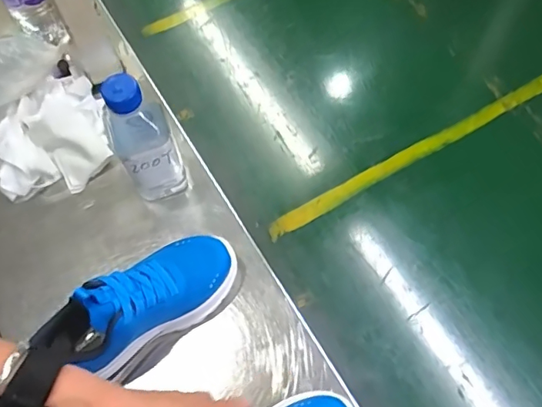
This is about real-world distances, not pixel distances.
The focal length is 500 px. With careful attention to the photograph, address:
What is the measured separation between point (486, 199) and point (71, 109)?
49.0 cm

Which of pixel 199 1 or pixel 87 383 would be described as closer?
pixel 87 383

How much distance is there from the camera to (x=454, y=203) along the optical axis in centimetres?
56.8

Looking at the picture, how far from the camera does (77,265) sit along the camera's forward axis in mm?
533

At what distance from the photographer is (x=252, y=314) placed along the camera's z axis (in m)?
0.50

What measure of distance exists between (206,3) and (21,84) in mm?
289

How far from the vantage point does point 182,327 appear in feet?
1.59

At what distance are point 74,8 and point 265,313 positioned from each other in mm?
382

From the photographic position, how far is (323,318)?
52.1 cm

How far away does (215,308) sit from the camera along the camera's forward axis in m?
0.49

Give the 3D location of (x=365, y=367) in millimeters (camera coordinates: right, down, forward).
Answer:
(94, 164, 503)

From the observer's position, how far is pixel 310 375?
0.48 m

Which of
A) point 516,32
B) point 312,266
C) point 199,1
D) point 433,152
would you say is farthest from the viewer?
point 516,32

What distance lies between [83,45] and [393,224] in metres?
0.41

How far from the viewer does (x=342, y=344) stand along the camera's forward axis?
0.51m

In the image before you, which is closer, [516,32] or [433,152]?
[433,152]

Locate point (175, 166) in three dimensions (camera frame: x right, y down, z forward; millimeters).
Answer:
(-99, -38, 516)

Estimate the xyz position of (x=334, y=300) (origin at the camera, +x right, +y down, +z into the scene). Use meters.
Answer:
(0.067, 0.102, 0.528)

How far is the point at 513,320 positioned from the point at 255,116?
0.37 meters

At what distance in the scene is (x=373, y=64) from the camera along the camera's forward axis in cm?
71.2

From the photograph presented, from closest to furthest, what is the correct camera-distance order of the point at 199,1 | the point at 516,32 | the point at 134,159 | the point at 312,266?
the point at 134,159
the point at 312,266
the point at 199,1
the point at 516,32

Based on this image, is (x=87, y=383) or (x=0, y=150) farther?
(x=0, y=150)

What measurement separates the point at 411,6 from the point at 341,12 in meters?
0.10
